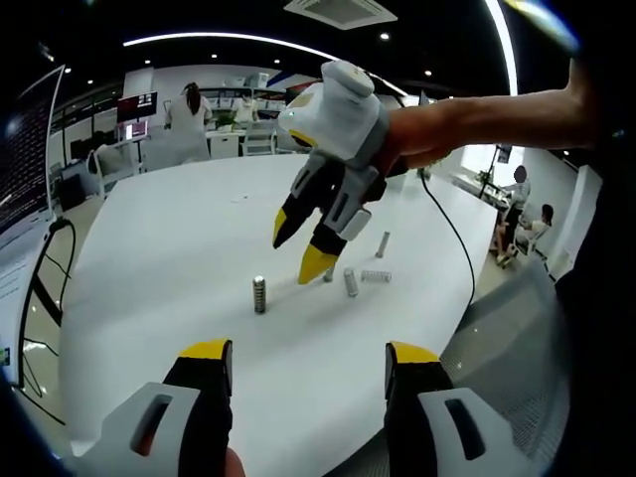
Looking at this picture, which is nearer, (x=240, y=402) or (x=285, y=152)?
(x=240, y=402)

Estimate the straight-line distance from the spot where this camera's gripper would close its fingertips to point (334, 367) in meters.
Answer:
0.13

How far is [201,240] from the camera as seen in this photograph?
1.243ft

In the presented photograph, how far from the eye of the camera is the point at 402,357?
0.09 meters

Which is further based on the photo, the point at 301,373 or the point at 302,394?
the point at 301,373

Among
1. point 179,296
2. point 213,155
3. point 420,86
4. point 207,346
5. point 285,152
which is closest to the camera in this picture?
point 207,346

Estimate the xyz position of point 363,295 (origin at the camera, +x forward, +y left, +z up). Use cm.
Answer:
(32.2, -7.9, -7.6)

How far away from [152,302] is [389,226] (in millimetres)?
563

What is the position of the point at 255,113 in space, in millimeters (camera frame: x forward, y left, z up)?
(3593, 1173, 2752)

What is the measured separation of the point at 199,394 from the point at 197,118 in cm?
256.7

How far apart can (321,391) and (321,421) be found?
0.04 m

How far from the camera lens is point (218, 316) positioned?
0.816 feet

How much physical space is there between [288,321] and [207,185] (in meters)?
0.59

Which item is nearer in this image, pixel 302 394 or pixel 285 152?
pixel 302 394

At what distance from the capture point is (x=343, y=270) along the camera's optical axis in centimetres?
36.6

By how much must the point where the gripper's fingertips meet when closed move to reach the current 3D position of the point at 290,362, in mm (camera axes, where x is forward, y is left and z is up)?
(99, 29, -72)

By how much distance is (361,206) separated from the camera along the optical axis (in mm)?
176

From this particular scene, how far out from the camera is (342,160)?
0.18 meters

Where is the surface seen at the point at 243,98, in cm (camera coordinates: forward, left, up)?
(335.3, 140.8, 303.6)

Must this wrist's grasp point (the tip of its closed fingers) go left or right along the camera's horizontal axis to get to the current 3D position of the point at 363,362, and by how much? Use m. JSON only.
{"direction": "right", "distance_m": 0.058}

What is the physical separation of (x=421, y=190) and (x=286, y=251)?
37.71 inches

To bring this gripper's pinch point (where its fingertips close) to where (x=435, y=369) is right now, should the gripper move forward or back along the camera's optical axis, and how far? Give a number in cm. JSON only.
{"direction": "back", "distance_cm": 4.3}

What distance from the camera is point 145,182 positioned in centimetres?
64.3

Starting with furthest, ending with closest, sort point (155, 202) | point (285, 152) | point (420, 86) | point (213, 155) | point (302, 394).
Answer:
point (420, 86) > point (213, 155) > point (285, 152) > point (155, 202) > point (302, 394)

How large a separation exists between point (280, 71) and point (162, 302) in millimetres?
6679

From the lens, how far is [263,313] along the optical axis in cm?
26.8

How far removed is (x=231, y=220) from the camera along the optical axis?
1.510 ft
